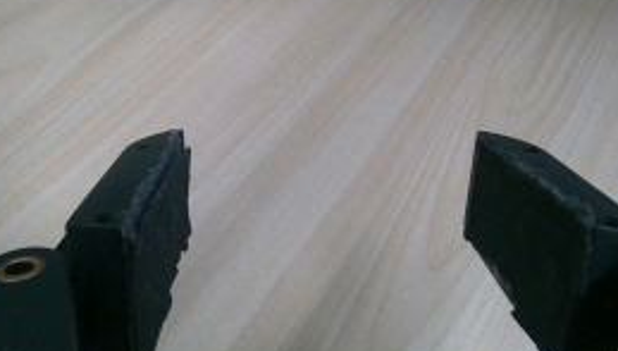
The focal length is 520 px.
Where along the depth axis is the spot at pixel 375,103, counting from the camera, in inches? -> 8.2
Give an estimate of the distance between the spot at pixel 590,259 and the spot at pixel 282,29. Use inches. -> 7.0
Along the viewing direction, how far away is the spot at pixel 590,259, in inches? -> 2.9
